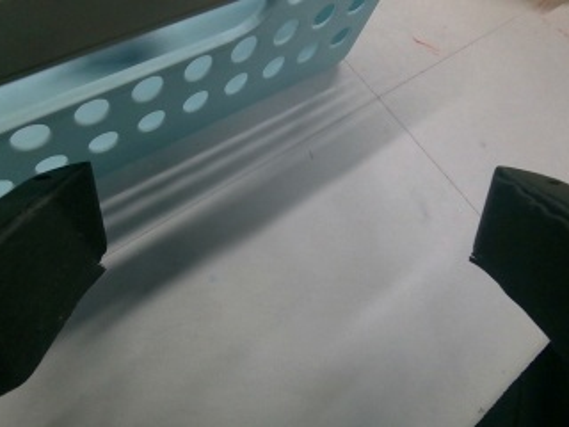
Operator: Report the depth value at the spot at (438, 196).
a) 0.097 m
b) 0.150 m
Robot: b)
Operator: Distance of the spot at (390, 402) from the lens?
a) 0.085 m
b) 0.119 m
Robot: b)
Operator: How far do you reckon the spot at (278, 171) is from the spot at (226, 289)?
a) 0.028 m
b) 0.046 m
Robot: b)
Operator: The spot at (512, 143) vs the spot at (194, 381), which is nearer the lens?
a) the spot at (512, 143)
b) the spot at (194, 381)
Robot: b)
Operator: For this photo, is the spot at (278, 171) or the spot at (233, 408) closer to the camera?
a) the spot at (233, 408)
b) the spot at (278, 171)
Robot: a)
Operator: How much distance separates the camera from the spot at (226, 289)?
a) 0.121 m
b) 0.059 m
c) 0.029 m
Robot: a)
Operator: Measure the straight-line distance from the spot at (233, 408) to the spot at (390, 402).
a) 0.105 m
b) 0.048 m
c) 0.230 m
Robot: b)
